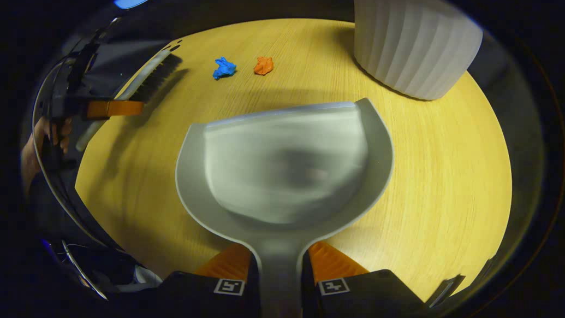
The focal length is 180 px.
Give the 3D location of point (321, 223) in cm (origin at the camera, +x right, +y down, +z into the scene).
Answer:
(3.2, 6.0, 13.2)

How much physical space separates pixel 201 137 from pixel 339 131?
14.5 centimetres

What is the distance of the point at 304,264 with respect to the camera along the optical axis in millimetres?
88

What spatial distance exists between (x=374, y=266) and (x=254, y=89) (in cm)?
29.6

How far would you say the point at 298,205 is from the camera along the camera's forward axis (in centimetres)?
15.0

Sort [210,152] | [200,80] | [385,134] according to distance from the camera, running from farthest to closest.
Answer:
[200,80] > [210,152] > [385,134]

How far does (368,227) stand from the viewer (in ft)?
0.479

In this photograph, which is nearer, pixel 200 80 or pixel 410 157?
pixel 410 157

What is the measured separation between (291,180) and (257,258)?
85mm

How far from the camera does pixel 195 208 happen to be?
12.8 cm

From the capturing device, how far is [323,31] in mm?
292

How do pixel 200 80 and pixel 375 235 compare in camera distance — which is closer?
pixel 375 235

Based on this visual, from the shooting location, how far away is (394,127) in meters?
0.181

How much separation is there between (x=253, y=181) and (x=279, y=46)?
300mm

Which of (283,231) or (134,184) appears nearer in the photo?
(283,231)

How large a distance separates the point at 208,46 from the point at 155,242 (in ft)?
1.628

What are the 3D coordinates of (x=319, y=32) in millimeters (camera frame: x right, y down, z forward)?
(85, -326, 291)

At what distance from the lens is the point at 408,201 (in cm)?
14.7

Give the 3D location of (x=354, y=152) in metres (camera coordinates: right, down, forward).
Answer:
(0.067, -0.007, 0.154)

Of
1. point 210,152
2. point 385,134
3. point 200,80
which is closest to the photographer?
point 385,134

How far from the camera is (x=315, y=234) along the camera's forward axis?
0.118 m

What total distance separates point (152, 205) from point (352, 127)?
0.921 ft

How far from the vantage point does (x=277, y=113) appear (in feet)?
0.555
